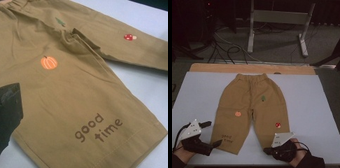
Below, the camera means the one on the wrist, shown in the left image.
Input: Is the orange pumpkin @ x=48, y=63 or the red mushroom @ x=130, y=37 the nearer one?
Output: the orange pumpkin
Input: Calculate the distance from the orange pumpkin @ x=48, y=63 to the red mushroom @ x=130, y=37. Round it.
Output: 20 centimeters
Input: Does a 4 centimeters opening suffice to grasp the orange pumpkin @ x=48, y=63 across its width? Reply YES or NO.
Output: YES
